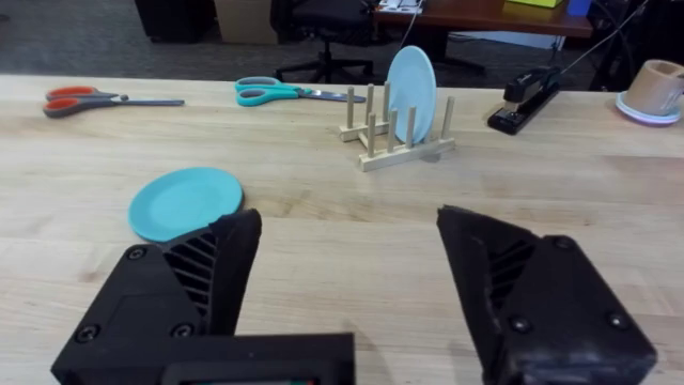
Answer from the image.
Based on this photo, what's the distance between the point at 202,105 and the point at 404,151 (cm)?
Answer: 32.1 centimetres
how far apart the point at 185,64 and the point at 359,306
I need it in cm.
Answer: 302.7 centimetres
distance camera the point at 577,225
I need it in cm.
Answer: 39.7 centimetres
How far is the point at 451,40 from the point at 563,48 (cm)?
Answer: 84.5 centimetres
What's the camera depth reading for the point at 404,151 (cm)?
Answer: 47.1 centimetres
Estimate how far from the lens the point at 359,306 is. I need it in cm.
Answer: 32.6 centimetres
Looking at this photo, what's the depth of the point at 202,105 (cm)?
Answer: 59.0 centimetres
